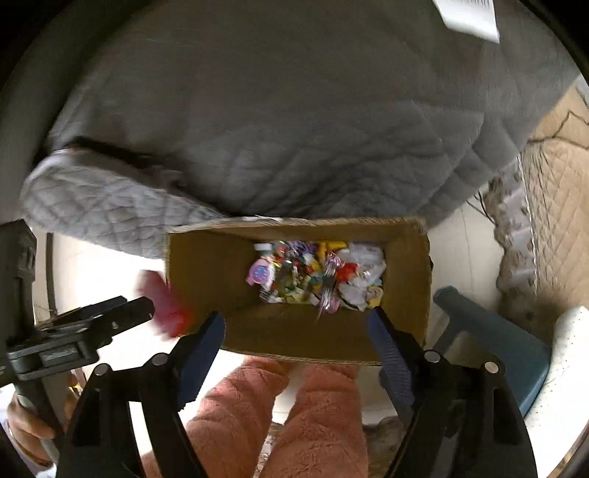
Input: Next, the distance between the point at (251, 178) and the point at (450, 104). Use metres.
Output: About 0.208 metres.
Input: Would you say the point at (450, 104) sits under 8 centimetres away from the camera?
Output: No.
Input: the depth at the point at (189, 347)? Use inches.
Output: About 3.2 inches.
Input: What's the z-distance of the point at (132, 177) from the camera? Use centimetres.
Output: About 14.7 centimetres.
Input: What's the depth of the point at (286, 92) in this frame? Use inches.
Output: About 4.4 inches.
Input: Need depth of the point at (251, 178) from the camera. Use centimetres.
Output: About 23.8 centimetres.
